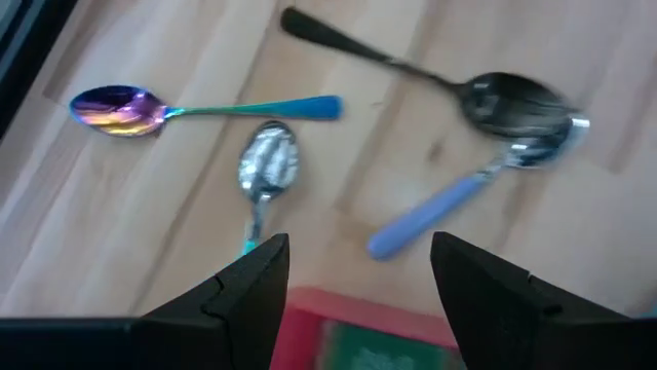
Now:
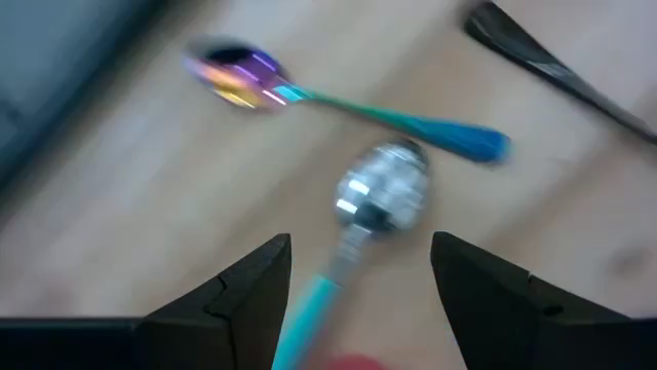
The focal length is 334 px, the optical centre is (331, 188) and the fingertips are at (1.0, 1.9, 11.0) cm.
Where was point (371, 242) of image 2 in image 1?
[272, 202]
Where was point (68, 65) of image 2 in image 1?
out of view
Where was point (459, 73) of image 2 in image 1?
[294, 63]
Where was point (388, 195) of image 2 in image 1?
[274, 167]
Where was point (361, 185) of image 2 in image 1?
[254, 167]
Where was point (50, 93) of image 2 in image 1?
out of view
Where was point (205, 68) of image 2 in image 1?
[95, 116]
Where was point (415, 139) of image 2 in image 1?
[278, 119]
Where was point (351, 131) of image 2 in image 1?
[230, 128]
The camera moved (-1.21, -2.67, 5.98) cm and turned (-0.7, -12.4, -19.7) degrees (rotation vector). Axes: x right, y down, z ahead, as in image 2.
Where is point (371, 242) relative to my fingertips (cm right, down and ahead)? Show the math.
Same point in image 1: (272, 202)
Lens distortion: small
Without the rotation = (272, 202) rotated by (0.7, 12.4, 19.7) degrees = (343, 190)
Parallax in y = 190 − 242 = -52 px
Pixels from centre = 190 − 188 = 2 px
Depth = (focal length × move down − pixels from centre × move ahead) / parallax = (334 × (-2.67) − 2 × 5.98) / (-52) = (-891.78 − 11.96) / (-52) = -903.74 / (-52) = 17.4 cm
Right of the camera = (x − centre x) × depth / focal length = (371 − 331) × 17.4 / 334 = 2.1 cm
Down from the camera = (y − centre y) × depth / focal length = (242 − 188) × 17.4 / 334 = 2.8 cm
Offset = (right, down, depth) − fingertips = (2.1, 2.8, 17.4) − (1.0, 1.9, 11.0) = (1.1, 0.9, 6.4) cm
If I closed now, would that point be between the fingertips? no
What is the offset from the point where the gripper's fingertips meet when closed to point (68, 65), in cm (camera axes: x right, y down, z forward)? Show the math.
Same point in image 1: out of view, so can't triangulate
Depth by eye ≈ 21.1 cm
Right of the camera ≈ -16.9 cm
Down from the camera ≈ -7.9 cm
Offset = (right, down, depth) − fingertips = (-16.9, -7.9, 21.1) − (1.0, 1.9, 11.0) = (-17.9, -9.8, 10.1) cm
If I closed now, would that point be between the fingertips? no
